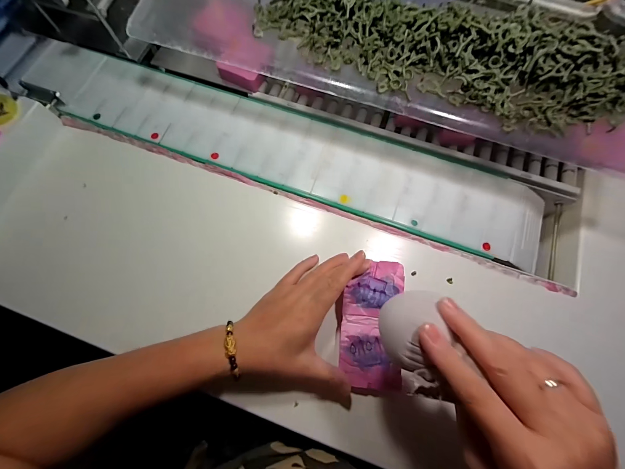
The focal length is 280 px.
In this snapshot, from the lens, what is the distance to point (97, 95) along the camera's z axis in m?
0.42

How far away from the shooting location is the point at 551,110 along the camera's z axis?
0.28 m

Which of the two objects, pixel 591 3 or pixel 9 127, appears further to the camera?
pixel 9 127

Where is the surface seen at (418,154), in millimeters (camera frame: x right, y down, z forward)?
(150, -113, 390)

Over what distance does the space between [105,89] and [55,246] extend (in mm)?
247

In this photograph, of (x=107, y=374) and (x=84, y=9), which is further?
(x=84, y=9)

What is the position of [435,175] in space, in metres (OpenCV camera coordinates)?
(0.169, -0.081, 0.379)

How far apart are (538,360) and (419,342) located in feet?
0.26

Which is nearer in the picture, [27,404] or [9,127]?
[27,404]

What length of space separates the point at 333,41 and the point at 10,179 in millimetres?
452

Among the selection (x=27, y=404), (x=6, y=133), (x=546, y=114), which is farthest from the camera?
(x=6, y=133)

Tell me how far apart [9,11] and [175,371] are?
0.66 meters

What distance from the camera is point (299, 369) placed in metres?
0.27

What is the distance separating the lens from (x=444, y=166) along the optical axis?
0.38m

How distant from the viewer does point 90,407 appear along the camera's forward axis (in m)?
0.23

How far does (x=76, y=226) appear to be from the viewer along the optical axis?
15.02 inches

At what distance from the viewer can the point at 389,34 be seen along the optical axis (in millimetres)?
297

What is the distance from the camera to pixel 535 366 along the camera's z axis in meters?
0.18

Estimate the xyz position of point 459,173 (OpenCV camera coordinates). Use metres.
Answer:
(0.202, -0.083, 0.379)

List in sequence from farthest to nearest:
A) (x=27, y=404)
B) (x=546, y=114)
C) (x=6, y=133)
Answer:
(x=6, y=133), (x=546, y=114), (x=27, y=404)

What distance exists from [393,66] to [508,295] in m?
0.31

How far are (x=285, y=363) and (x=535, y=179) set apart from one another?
411 mm

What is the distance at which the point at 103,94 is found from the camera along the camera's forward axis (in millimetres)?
423
